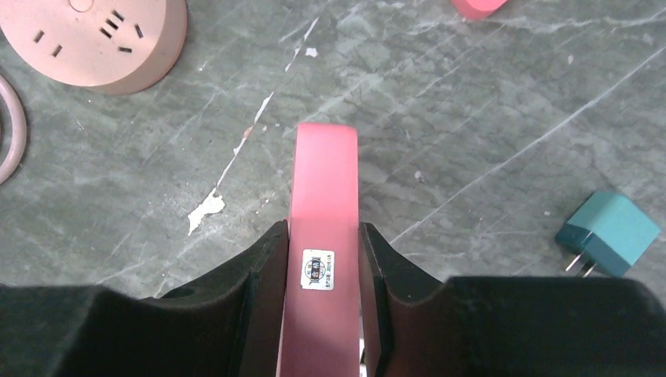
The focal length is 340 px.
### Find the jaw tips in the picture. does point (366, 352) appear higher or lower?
Point (366, 352) is lower in the picture.

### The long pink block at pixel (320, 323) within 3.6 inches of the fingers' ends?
yes

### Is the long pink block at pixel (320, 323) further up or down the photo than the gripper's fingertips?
The long pink block at pixel (320, 323) is further down in the photo.

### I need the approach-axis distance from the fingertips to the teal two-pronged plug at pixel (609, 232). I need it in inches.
It's 1.5 inches.

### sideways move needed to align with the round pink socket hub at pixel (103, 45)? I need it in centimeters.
That's 13.5 centimeters to the left.

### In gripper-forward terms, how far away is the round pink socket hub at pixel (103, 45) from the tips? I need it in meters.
I'd say 0.112 meters.

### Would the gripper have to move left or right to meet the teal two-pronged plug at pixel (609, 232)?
Easy: right.

